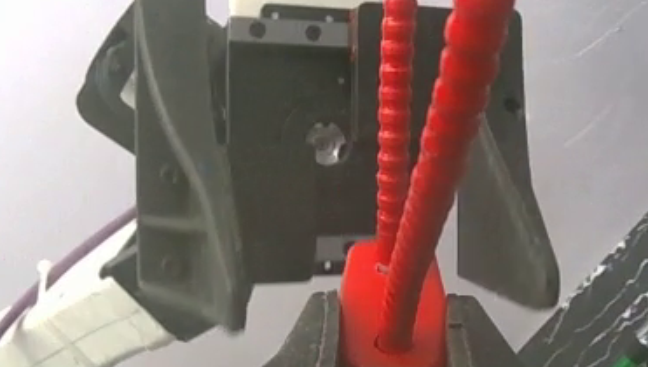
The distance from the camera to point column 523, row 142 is 9.8 inches.
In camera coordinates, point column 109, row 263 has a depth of 15.8 inches.
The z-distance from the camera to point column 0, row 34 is 29.6 inches.
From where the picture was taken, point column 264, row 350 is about 33.9 inches away.
